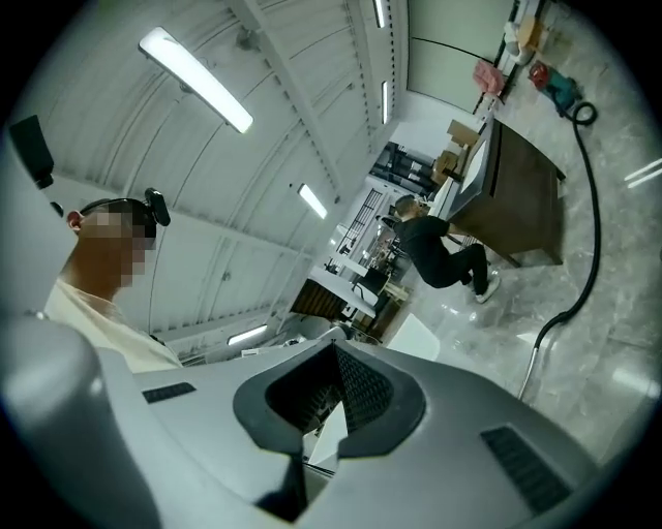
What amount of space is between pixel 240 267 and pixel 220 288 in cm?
48.6

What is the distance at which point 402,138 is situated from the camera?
4.919m

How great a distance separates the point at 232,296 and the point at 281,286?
1.519m

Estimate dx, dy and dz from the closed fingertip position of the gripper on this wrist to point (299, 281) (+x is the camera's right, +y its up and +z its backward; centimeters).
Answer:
(-96.3, -48.0, -455.7)

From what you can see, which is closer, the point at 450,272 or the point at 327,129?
the point at 450,272

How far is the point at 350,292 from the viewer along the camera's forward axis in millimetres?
4619

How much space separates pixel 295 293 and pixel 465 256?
439.4 cm

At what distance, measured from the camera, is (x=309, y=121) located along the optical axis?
1.764m

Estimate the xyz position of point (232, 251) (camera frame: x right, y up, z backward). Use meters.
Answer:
(-1.488, 0.186, -2.120)

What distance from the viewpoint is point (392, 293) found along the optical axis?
150.32 inches

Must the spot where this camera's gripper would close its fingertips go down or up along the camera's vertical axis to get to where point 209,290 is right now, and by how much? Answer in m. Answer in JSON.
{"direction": "down", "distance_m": 0.361}

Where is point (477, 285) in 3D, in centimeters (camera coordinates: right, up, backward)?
(118.6, -17.7, -99.8)

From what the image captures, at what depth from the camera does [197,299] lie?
6.192 feet

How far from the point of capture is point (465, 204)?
72.0 centimetres

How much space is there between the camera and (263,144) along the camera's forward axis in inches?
62.53

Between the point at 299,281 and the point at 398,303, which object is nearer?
the point at 398,303

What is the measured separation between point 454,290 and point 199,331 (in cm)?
379.1

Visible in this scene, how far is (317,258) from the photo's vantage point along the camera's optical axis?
458.2 centimetres

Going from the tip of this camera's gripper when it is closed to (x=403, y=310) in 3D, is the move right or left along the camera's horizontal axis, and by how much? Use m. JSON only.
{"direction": "right", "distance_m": 1.691}

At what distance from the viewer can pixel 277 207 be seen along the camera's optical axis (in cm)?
247.7

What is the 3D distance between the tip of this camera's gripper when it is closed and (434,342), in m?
0.850

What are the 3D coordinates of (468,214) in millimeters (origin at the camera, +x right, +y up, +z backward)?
(860, 314, -780)

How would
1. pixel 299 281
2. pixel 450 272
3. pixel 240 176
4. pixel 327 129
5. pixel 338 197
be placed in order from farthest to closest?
pixel 299 281, pixel 338 197, pixel 327 129, pixel 240 176, pixel 450 272

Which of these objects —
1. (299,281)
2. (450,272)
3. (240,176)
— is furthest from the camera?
(299,281)

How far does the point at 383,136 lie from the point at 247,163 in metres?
4.781

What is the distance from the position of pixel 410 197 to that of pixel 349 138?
2790 millimetres

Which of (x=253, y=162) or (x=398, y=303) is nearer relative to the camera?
(x=253, y=162)
